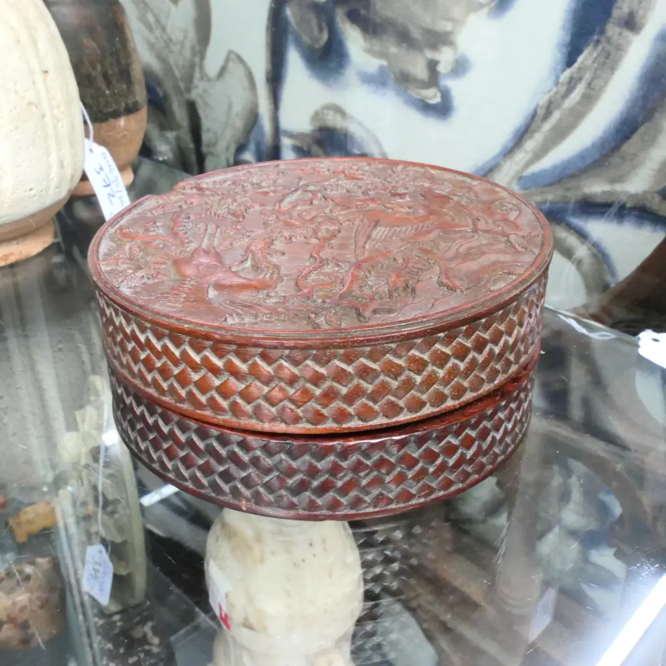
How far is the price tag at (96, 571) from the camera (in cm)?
36.8
